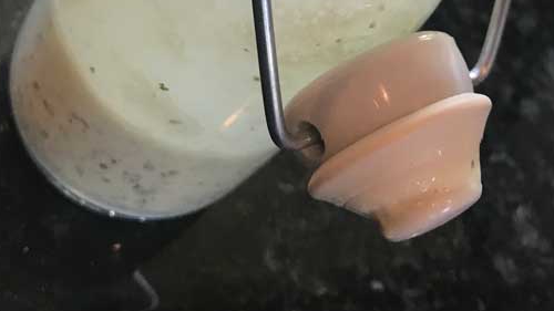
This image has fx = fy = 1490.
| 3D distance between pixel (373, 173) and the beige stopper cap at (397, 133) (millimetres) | 9 |
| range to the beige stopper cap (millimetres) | 231 |
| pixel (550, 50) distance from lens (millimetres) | 427 |
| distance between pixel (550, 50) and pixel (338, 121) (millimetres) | 200 |
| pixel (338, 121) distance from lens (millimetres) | 239 |
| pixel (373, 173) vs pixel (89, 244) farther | pixel (89, 244) |
